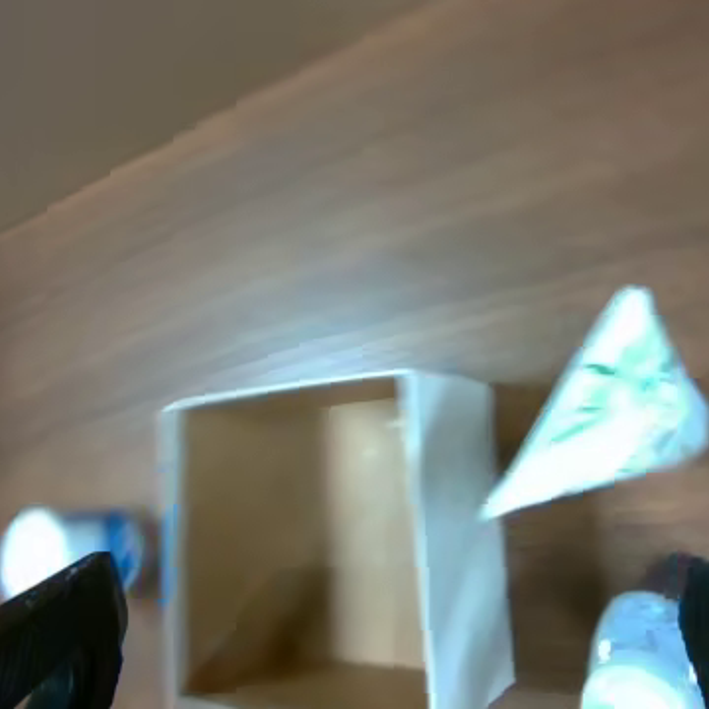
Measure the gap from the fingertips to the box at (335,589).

approx. 389 mm

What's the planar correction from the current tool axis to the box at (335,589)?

62 mm left, 272 mm down

